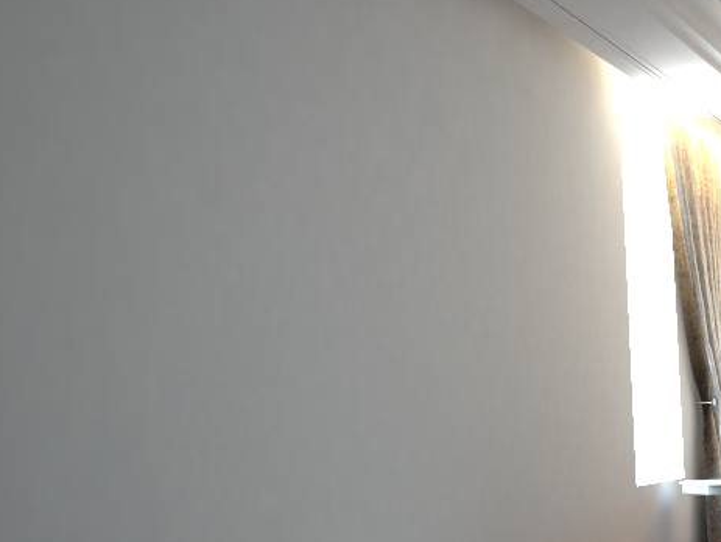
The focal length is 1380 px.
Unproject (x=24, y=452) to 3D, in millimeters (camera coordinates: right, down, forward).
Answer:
(-1204, 651, 5089)

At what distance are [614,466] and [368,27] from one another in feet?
15.1

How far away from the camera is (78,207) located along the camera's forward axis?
5.43 m

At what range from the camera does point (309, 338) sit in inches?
270

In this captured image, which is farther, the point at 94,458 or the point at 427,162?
the point at 427,162

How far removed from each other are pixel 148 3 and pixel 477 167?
11.0 ft

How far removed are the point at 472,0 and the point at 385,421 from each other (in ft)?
9.85

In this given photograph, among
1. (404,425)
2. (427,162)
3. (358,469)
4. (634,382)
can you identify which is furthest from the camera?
(634,382)

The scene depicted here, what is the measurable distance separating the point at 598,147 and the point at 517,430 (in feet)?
9.49

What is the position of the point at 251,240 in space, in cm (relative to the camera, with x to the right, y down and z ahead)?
(-50, -14, 647)

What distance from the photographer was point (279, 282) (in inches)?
262

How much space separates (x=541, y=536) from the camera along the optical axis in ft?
30.4

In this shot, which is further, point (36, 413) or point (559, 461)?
point (559, 461)

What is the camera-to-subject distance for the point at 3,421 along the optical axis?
5.01 m

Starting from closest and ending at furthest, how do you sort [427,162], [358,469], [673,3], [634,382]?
1. [358,469]
2. [427,162]
3. [673,3]
4. [634,382]

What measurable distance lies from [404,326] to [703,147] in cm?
650

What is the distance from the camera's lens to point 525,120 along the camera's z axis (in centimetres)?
957

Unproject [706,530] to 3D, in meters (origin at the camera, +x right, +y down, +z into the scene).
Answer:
(3.24, 2.43, 12.80)

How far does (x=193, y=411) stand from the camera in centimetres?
599

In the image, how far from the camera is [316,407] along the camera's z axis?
687cm

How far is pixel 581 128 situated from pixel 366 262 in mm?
3738

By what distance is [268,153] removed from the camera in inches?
262
